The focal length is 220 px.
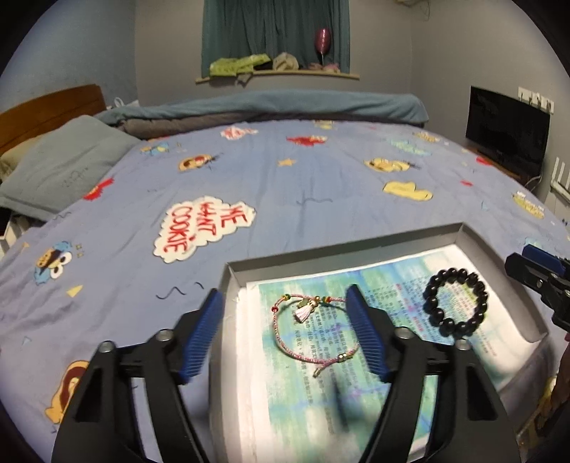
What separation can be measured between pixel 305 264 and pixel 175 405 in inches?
7.08

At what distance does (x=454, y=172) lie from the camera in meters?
0.450

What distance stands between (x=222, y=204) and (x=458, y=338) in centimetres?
36.6

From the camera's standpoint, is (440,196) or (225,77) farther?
(225,77)

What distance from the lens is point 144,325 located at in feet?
0.570

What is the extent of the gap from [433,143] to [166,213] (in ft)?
3.042

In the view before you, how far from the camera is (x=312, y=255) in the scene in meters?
0.209

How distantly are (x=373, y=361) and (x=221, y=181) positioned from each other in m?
0.422

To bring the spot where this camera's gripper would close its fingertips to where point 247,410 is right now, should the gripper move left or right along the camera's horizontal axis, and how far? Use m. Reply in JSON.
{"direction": "left", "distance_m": 0.027}

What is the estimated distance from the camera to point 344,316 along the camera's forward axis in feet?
0.589

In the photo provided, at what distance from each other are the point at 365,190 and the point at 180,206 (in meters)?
0.324

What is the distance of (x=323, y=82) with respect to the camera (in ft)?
5.826

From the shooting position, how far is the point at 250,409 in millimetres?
119

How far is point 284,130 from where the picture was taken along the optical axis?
76.7cm

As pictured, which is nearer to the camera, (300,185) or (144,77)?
(300,185)

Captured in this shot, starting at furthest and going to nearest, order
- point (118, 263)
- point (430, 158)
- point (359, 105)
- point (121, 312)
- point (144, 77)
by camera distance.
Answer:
point (144, 77) → point (359, 105) → point (430, 158) → point (118, 263) → point (121, 312)

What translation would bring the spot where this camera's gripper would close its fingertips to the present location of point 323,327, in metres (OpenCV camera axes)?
(0.033, 0.043, 0.043)

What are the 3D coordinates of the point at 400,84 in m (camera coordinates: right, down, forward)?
(1.279, -1.681, 1.753)

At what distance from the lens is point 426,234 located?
0.217 meters

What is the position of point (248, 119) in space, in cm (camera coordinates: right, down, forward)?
(-17.1, -54.7, 92.1)

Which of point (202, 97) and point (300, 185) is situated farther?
point (202, 97)

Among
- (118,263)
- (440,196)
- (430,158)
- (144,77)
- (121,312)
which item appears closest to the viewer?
(121,312)

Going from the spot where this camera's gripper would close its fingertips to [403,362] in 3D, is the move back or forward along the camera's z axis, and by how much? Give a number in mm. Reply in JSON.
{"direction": "back", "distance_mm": 75}

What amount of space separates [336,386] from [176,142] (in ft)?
2.871

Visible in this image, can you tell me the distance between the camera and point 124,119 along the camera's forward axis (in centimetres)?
79.7

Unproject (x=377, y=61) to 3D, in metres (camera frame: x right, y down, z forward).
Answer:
(0.966, -1.827, 1.604)

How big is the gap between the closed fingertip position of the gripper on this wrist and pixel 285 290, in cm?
7.8
